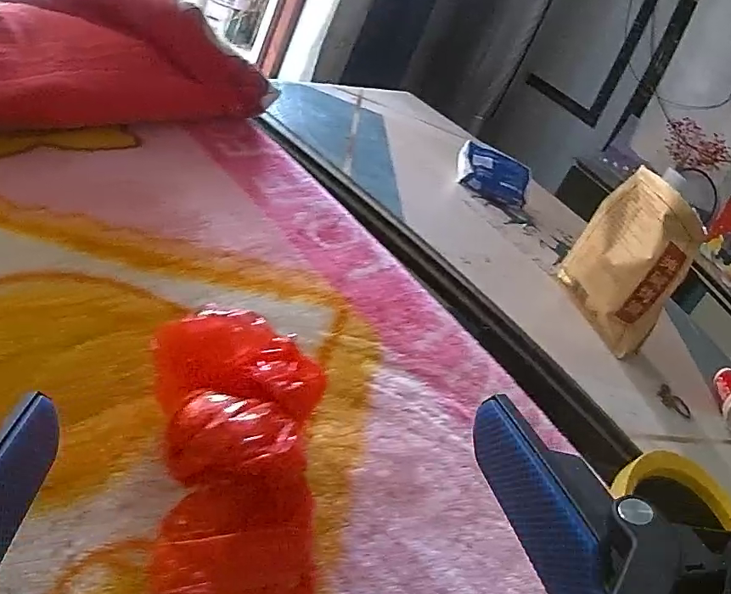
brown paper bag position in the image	(632,260)
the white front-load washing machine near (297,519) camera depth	white front-load washing machine not visible
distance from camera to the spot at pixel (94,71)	0.331m
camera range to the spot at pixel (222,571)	0.136m
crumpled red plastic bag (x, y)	(242,463)
